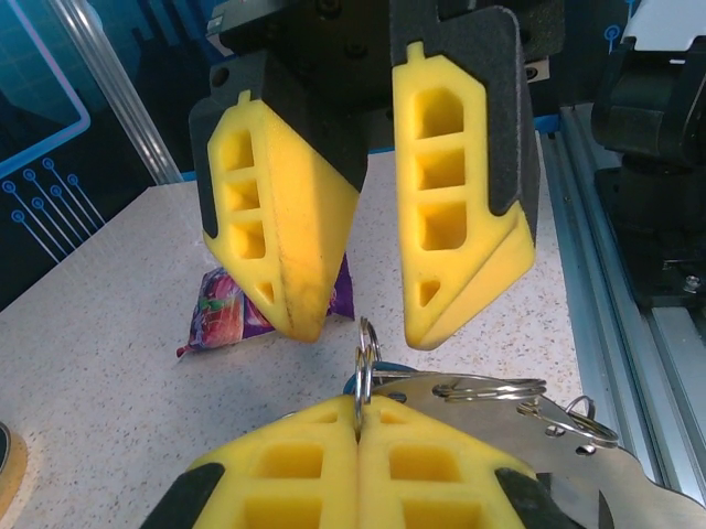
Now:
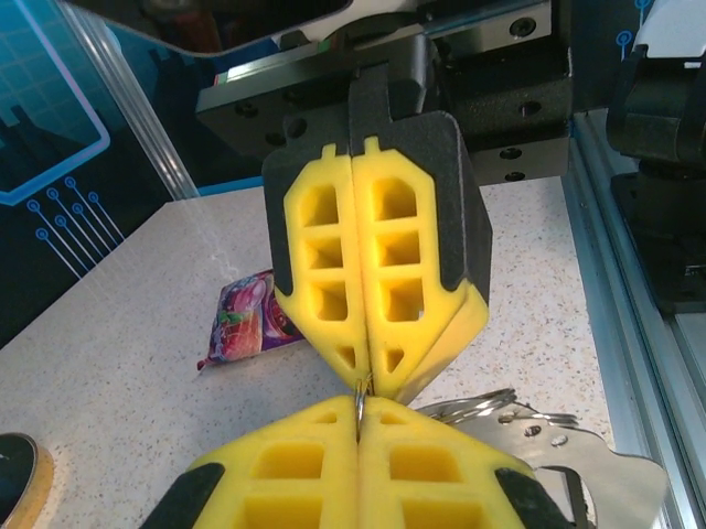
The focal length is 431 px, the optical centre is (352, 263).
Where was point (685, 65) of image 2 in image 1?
[670, 61]
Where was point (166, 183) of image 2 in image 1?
[148, 167]
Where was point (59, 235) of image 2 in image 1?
[36, 217]
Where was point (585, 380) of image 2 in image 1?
[562, 371]
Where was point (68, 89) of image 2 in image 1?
[46, 66]
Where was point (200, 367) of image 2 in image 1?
[179, 354]
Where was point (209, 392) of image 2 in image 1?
[188, 380]
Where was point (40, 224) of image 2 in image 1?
[16, 206]
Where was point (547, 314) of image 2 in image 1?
[528, 306]
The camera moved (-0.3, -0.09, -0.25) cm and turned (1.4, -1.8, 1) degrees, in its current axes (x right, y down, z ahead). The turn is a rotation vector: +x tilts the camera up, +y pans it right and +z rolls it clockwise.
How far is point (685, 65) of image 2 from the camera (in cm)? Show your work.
Same point in image 1: (670, 61)
Lens distortion: small
Without the rotation = (670, 61) rotated by (-1.4, 1.8, -1) degrees = (684, 63)
Parallax in y = 63 − 65 = -2 px, too small to triangulate
Estimated depth ≈ 27.8 cm
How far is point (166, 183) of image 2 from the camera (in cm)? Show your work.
Same point in image 1: (148, 167)
Lens distortion: small
Without the rotation = (148, 167) rotated by (-1.4, 1.8, -1) degrees = (164, 183)
Parallax in x = 164 − 166 = -2 px, too small to triangulate
Estimated depth ≈ 86.2 cm
